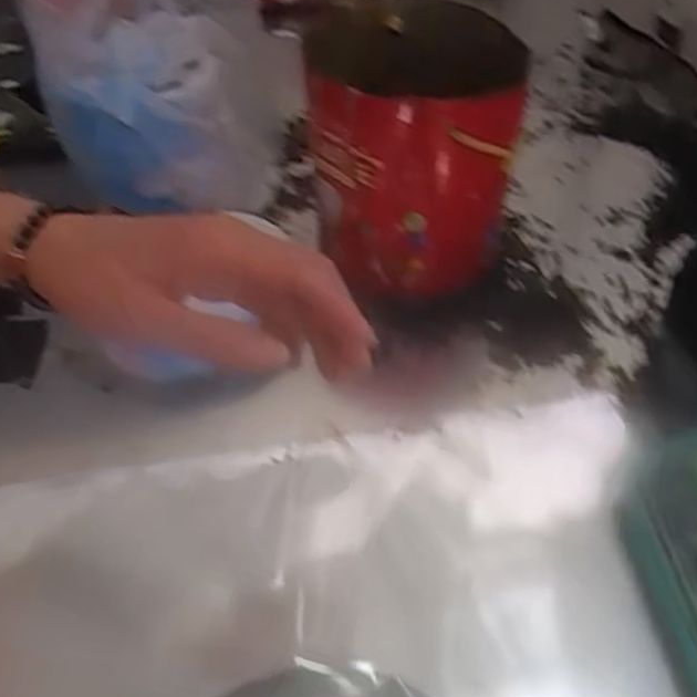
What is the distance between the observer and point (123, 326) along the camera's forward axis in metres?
0.32

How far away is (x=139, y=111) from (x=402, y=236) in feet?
0.70

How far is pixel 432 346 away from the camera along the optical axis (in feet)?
2.03

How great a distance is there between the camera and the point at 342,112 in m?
0.54

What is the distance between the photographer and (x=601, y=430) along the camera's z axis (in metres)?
0.52

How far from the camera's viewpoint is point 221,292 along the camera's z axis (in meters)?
0.32

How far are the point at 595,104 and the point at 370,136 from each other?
394mm

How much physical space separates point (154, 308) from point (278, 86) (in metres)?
0.66

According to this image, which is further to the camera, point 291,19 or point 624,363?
point 291,19

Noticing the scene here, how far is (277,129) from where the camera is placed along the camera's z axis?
0.79 m

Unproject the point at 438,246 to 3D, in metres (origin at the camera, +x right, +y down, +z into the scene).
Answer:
(0.070, -0.080, 0.590)

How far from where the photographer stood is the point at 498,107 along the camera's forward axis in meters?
0.51

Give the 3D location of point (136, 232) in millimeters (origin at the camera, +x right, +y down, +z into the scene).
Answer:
(-84, -47, 318)

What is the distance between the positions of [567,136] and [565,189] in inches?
2.96

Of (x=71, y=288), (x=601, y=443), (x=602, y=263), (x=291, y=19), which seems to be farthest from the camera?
(x=291, y=19)

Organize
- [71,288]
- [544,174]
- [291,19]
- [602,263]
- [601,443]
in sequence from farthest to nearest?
1. [291,19]
2. [544,174]
3. [602,263]
4. [601,443]
5. [71,288]

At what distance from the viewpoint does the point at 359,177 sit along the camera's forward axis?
0.56 m

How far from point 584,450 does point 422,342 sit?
163 mm

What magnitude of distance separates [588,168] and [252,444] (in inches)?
17.20

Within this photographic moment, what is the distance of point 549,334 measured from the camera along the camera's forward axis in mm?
612

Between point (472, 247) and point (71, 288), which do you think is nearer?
point (71, 288)

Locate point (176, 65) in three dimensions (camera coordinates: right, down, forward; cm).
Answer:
(-13.9, -23.2, 64.4)

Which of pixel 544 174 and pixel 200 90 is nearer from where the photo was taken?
pixel 200 90
